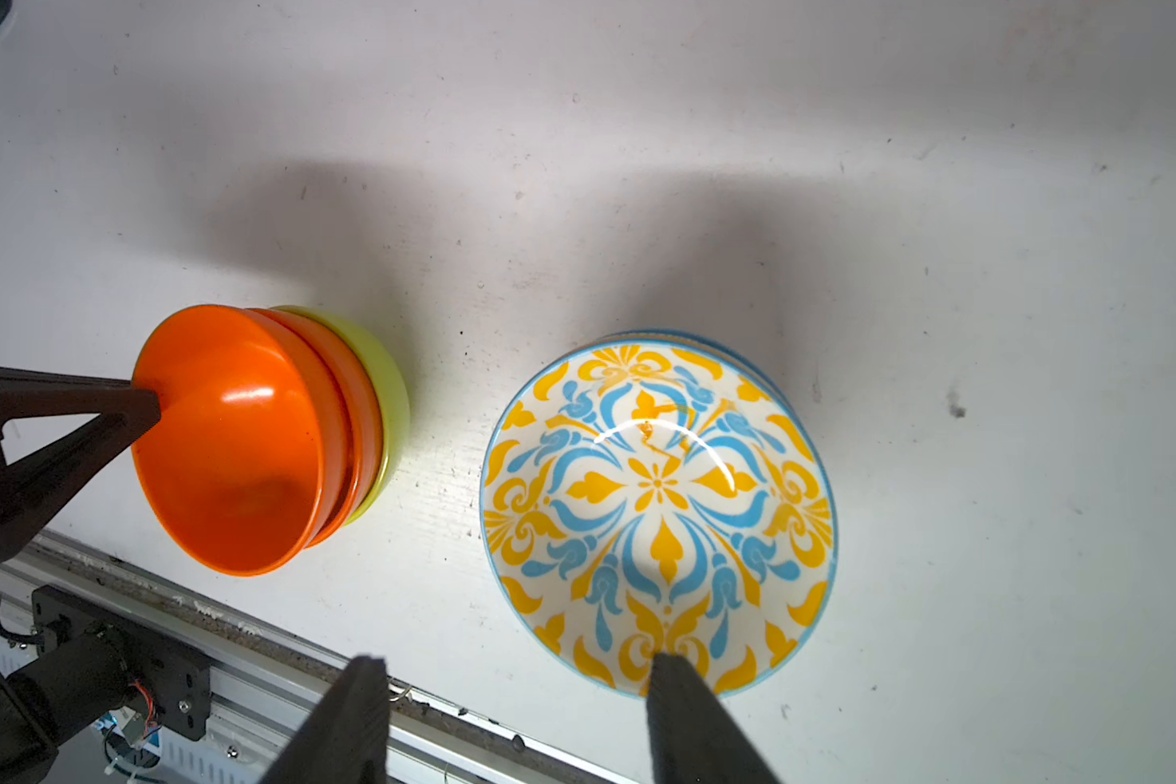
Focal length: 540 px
Measure the width of the top floral bowl from the image.
Options: 120 mm | 246 mm | 29 mm | 59 mm
Answer: 120 mm
